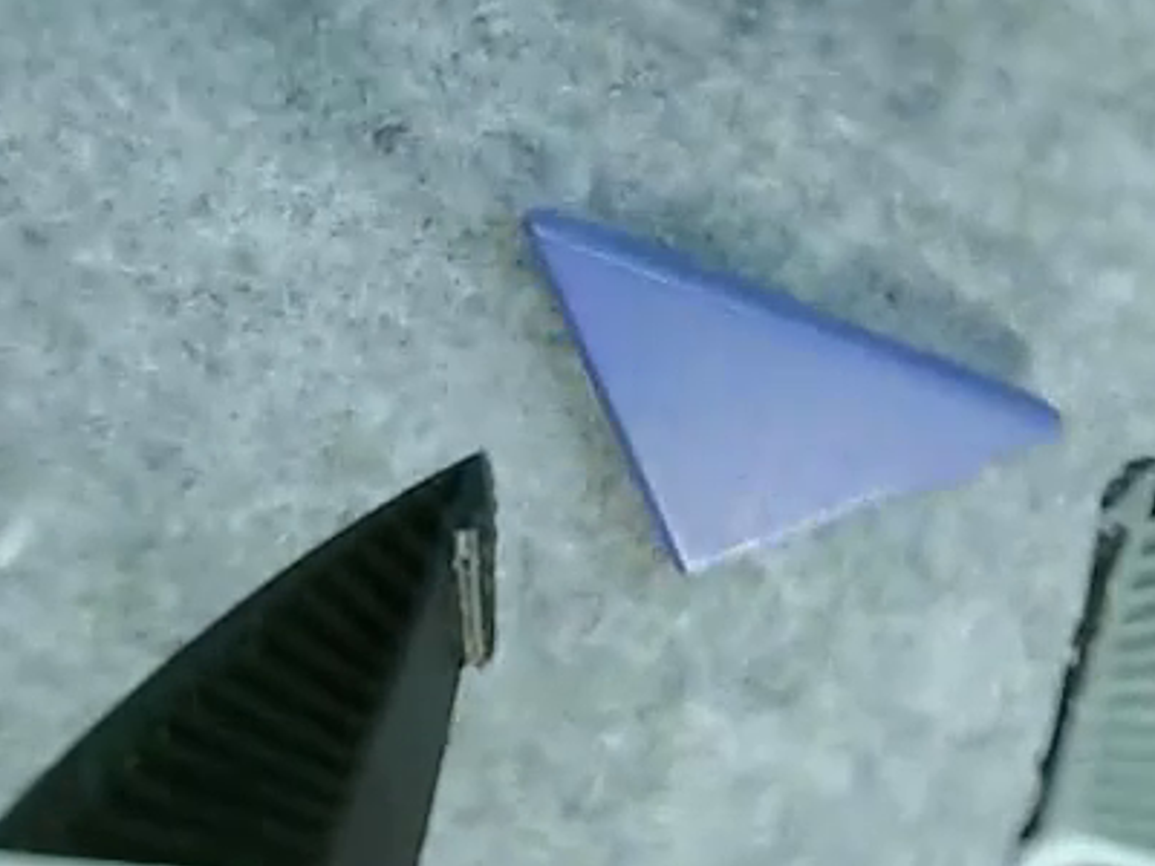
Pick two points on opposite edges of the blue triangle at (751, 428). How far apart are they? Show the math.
Actual span: about 3.4 cm
Endpoints: (695, 570), (800, 305)
Span in pixels = sqrt((800 - 695)^2 + (570 - 305)^2) = 285 px
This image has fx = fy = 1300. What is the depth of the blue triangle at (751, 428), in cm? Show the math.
Depth = focal length * actual span / span in pixels = 1300 * 3.4 / 285 = 15.5 cm
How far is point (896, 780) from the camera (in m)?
0.17
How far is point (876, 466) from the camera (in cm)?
15.2
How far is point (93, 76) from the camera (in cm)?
14.4
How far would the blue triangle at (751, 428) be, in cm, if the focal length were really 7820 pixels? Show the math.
Depth = focal length * actual span / span in pixels = 7820 * 3.4 / 285 = 93.3 cm
